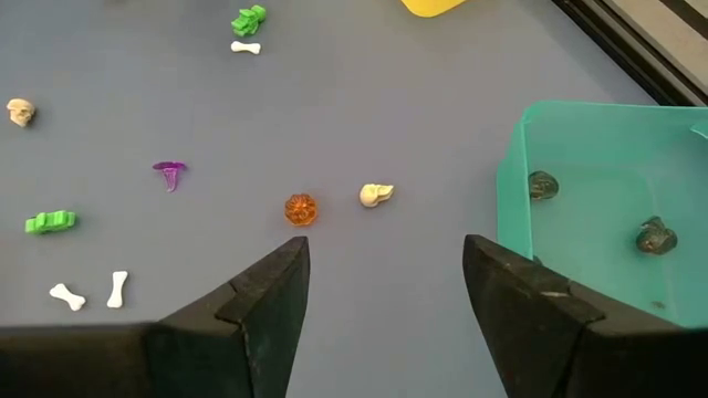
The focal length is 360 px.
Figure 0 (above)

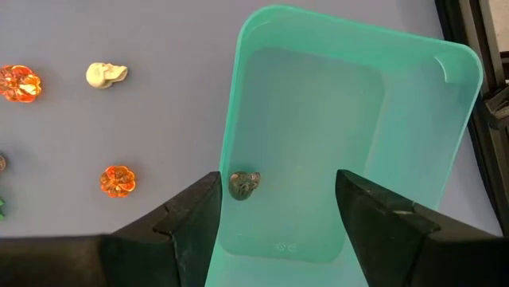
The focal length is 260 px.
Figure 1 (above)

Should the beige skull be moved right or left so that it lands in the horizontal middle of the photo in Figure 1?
Right.
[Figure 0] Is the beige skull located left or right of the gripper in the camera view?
Left.
